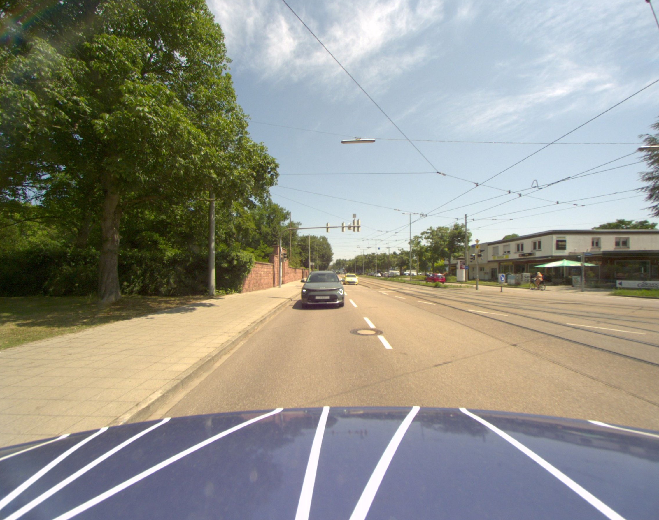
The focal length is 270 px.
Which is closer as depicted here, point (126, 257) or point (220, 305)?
point (220, 305)

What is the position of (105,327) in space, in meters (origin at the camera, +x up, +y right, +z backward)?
(-1.77, -5.88, -6.80)

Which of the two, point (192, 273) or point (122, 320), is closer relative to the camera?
point (122, 320)

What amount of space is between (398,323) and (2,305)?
15.6 m

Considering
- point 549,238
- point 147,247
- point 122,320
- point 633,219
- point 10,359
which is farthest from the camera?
point 633,219

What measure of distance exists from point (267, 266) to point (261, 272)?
1.58 m

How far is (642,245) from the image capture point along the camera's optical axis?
33.9 metres

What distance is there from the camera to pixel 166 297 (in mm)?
13635

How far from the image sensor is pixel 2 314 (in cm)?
841

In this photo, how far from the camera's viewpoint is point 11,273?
44.0ft

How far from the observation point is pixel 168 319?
803 cm

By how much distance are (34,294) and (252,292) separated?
10.9 metres

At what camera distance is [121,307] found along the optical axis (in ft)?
32.4

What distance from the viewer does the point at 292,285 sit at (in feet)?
92.2

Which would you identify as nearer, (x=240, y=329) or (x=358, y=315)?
(x=240, y=329)

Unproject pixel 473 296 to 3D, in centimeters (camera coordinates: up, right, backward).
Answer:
(-246, 961, -1782)

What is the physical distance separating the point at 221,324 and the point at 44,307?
8.27 meters

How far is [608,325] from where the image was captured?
8.14 m

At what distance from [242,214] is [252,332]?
18.3 meters

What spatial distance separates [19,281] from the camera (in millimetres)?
13215

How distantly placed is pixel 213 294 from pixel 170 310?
13.5ft

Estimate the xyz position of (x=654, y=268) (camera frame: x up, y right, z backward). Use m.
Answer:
(-1.02, 36.20, -30.00)

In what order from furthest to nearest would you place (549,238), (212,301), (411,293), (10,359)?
(549,238), (411,293), (212,301), (10,359)
